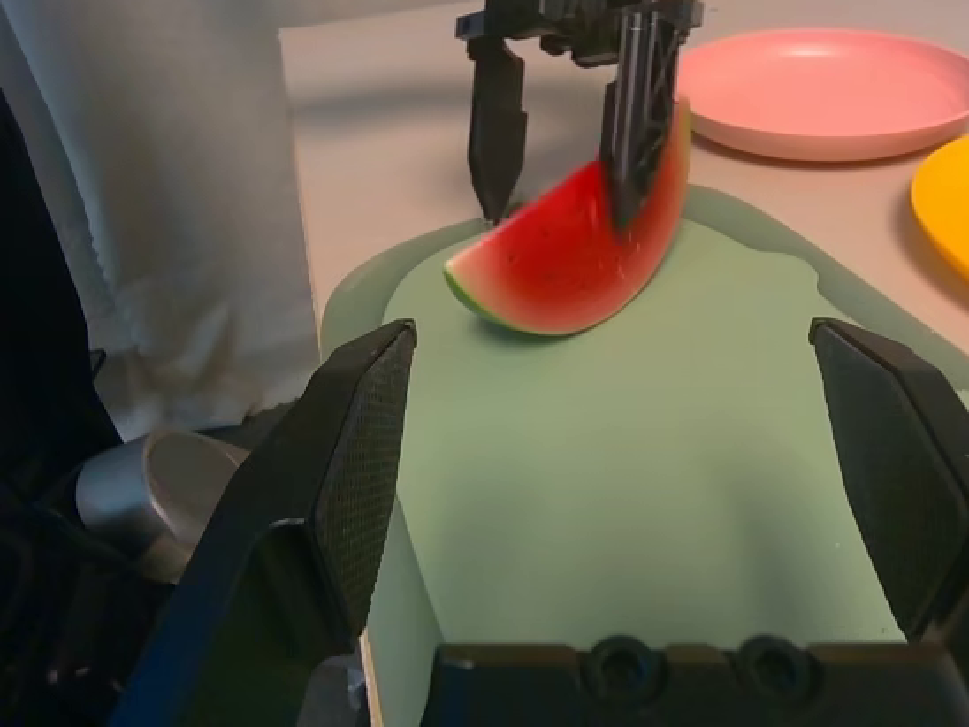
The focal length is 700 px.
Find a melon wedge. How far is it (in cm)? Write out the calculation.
Location: (552, 271)
Edges: (560, 184), (635, 294)
Apparent size = √((635 − 560)² + (294 − 184)²) = 133 px
Physical size ≈ 5.4 cm
Depth = focal length × physical size / apparent size = 700 × 5.4 / 133 = 28.4 cm
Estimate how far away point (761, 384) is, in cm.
23.7
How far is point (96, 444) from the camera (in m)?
0.654
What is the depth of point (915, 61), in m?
0.432
